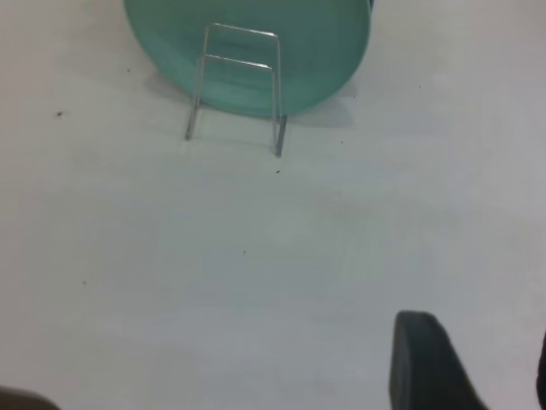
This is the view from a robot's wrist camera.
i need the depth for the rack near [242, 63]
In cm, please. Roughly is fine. approximately 52 centimetres
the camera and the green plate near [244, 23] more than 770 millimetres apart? nope
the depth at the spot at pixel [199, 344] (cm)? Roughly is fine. approximately 43 centimetres
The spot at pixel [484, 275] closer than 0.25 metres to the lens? nope
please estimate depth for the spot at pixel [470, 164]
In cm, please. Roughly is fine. approximately 54 centimetres
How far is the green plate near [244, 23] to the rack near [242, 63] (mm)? approximately 38 millimetres
